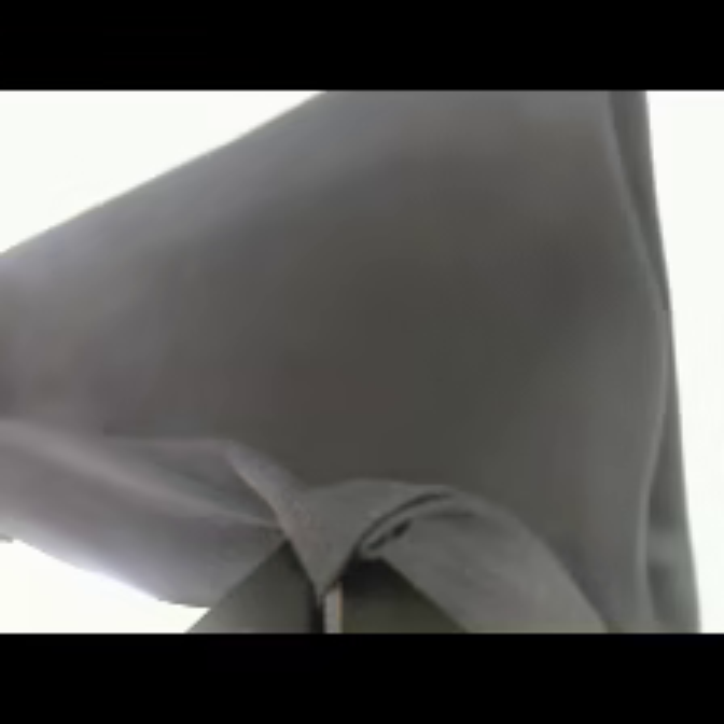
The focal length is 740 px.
* **measured distance the spot at pixel 715,470 to the spot at pixel 82,172 (centimetres):** 28.6
* **est. distance the spot at pixel 719,418 to the spot at pixel 56,179 (centimetres):** 30.5
* **the spot at pixel 121,147 distance from lens (centimetres):** 31.6
* **the spot at pixel 719,418 observed depth (centimetres):** 18.6
* **distance to the spot at pixel 37,224 minus distance to the spot at pixel 715,470 (centimetres):** 19.1
* **the spot at pixel 82,172/the spot at pixel 690,373 farther from lens:** spot at pixel 82,172
* **estimated depth of the spot at pixel 56,179 (centimetres):** 35.8
